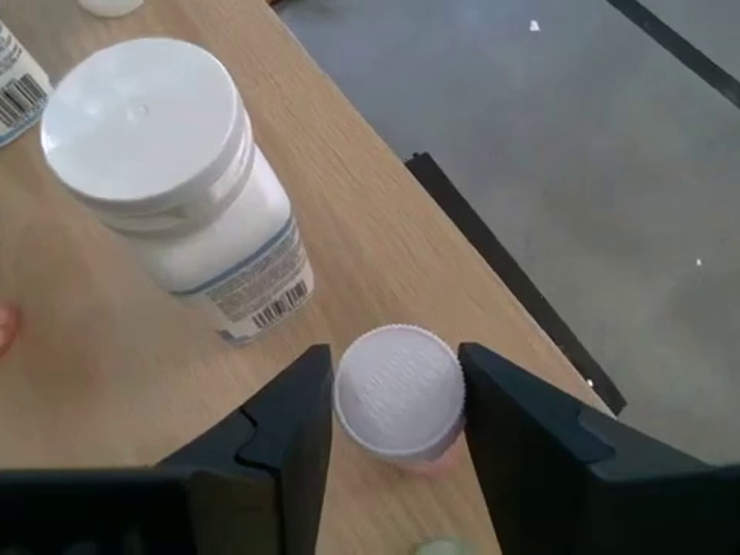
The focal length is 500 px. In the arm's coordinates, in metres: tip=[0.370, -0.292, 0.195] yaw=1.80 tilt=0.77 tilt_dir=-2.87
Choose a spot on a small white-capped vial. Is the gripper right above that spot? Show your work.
Small white-capped vial: at (398, 392)
Going straight down, the gripper lands at: (402, 362)
Gap right in the picture ~ -0.002 m
Gap up in the picture ~ -0.009 m
Picture right, in the arm's axes = (cos(yaw), sin(yaw)) = (cos(1.80), sin(1.80)) = (-0.227, 0.974)
Picture up, in the arm's axes = (-sin(yaw), cos(yaw)) = (-0.974, -0.227)
Move = gap right * picture right + gap up * picture up = -0.002 * (-0.227, 0.974) + (-0.009) * (-0.974, -0.227) = (0.009, 0.000) m
New position = tip + move = (0.370, -0.292) + (0.009, 0.000) = (0.379, -0.292) m
Distance to move = sqrt(0.009**2 + 0.000**2) = 0.009 m
Lined up (within 0.02 m)? 0.009 < 0.02, so yes
